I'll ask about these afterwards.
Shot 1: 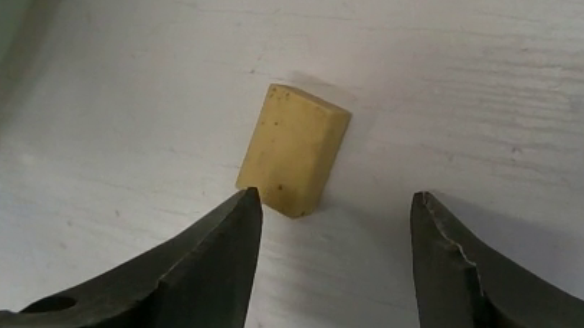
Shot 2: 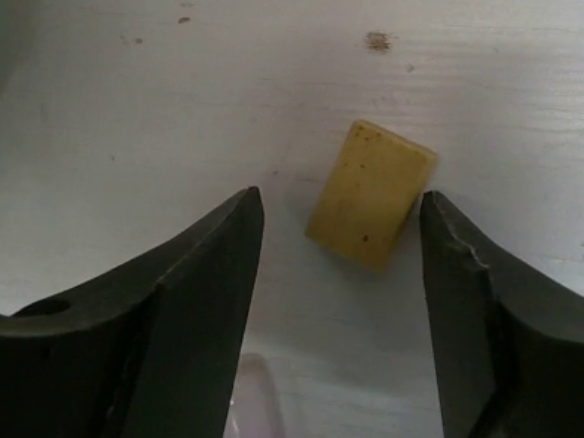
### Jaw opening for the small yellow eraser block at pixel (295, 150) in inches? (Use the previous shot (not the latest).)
1.0 in, roughly.

